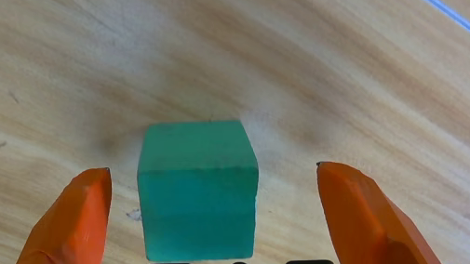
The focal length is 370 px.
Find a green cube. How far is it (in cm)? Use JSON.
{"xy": [198, 201], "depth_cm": 12.6}
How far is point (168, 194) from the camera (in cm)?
12.4
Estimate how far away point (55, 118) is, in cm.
15.3
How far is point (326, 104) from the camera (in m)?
0.154
